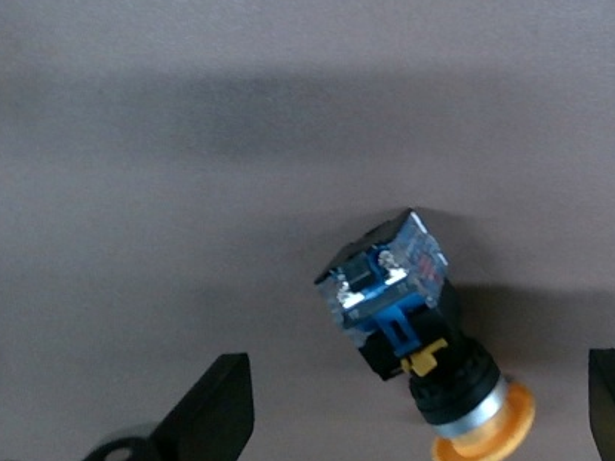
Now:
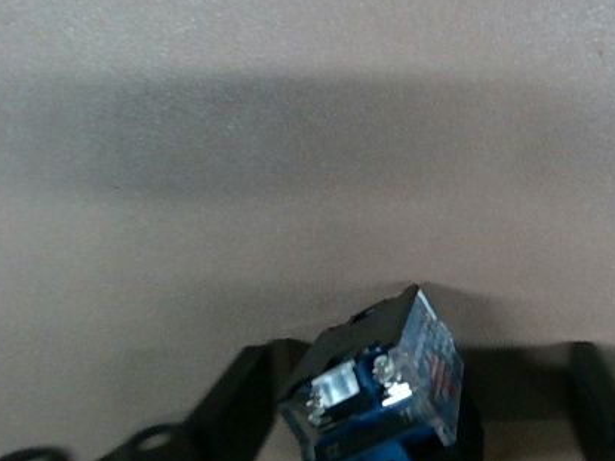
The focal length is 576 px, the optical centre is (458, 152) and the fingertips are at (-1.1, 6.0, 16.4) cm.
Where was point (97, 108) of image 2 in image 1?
[173, 90]
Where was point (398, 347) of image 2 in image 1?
[394, 242]
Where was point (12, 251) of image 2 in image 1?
[118, 197]
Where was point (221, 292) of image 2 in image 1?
[269, 220]
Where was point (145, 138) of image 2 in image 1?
[209, 111]
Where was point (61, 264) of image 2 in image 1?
[153, 205]
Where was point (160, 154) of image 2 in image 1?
[220, 122]
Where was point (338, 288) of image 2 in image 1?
[354, 213]
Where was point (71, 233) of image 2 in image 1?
[159, 182]
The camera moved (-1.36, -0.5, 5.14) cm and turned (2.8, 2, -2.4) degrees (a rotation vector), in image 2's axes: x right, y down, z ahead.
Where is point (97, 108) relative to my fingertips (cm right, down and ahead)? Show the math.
Same point in image 1: (173, 90)
Lens distortion: small
With the camera's turn undone = (173, 90) rotated by (-2.8, -2, 2.4) degrees = (151, 105)
Parallax in x = 151 - 97 = 54 px
Pixels from centre = 151 - 458 = -307 px
Depth = (focal length * move right - pixels from centre * move ahead) / parallax = (576 * (-1.36) - (-307) * 5.14) / 54 = (-783.36 - (-1577.98)) / 54 = 794.62 / 54 = 14.7 cm
Right of the camera = (x - centre x) * depth / focal length = (97 - 458) * 14.7 / 576 = -9.2 cm
Down from the camera = (y - centre y) * depth / focal length = (108 - 152) * 14.7 / 576 = -1.1 cm
Offset = (right, down, depth) - fingertips = (-9.2, -1.1, 14.7) - (-1.1, 6.0, 16.4) = (-8.1, -7.1, -1.7) cm
Between the fingers? no
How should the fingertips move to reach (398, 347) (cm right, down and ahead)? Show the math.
Same point in image 1: (394, 242)
Lens distortion: small
With the camera's turn undone = (394, 242) rotated by (-2.8, -2, 2.4) degrees = (369, 268)
Parallax in y = 268 - 347 = -79 px
Pixels from centre = 268 - 152 = 116 px
Depth = (focal length * move down - pixels from centre * move ahead) / parallax = (576 * (-0.5) - 116 * 5.14) / (-79) = (-288 - 596.24) / (-79) = -884.24 / (-79) = 11.2 cm
Right of the camera = (x - centre x) * depth / focal length = (398 - 458) * 11.2 / 576 = -1.2 cm
Down from the camera = (y - centre y) * depth / focal length = (347 - 152) * 11.2 / 576 = 3.8 cm
Offset = (right, down, depth) - fingertips = (-1.2, 3.8, 11.2) - (-1.1, 6.0, 16.4) = (-0.1, -2.2, -5.2) cm
Between the fingers? no
